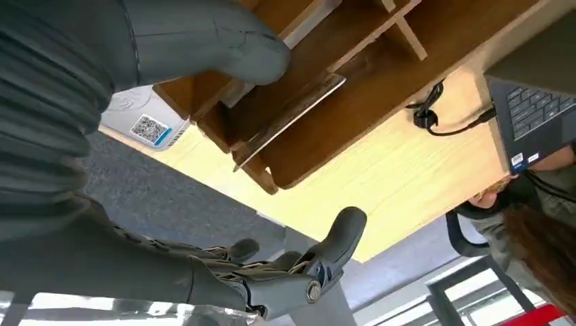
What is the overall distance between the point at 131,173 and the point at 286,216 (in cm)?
111.9

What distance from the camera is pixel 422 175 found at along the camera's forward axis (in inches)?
16.92

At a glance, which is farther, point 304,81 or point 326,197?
point 326,197

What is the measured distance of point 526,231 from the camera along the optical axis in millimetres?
552

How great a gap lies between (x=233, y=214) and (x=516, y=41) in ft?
5.036

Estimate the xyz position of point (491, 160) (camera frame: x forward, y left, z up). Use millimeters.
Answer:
(447, -311, 7)

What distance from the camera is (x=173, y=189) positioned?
142.6cm

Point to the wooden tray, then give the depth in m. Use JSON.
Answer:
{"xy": [380, 81], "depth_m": 0.152}

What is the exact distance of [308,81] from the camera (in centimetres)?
14.3

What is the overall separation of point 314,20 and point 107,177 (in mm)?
1377

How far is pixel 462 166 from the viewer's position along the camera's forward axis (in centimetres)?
43.9

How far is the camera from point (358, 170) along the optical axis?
387mm

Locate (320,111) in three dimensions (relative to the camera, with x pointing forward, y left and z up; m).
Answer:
(0.171, -0.019, 0.031)

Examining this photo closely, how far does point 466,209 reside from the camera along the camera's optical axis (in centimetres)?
62.5

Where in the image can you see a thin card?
[293, 112]

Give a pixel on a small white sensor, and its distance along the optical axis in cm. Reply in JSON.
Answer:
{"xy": [146, 121], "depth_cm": 23.4}

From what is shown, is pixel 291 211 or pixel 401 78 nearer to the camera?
pixel 401 78

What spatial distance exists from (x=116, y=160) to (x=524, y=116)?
4.393 ft

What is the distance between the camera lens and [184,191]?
57.39 inches

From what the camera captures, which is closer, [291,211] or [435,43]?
[435,43]
